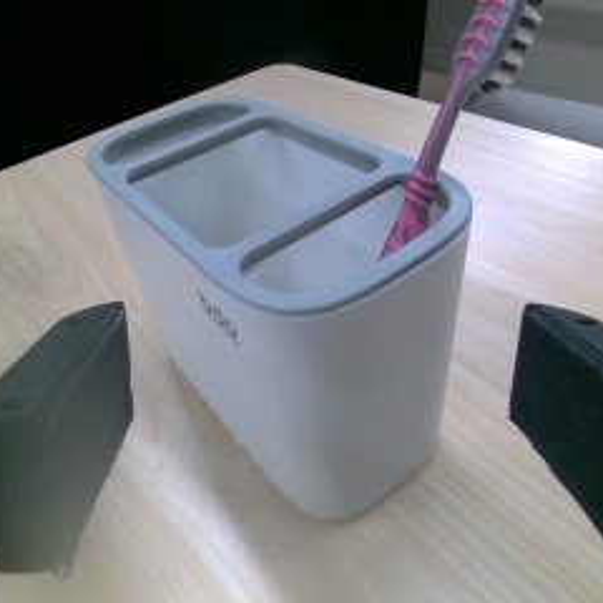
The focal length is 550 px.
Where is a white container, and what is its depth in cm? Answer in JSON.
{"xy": [252, 197], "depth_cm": 25.8}
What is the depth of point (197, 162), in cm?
21.9
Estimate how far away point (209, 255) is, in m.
0.15
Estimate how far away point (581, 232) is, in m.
0.31
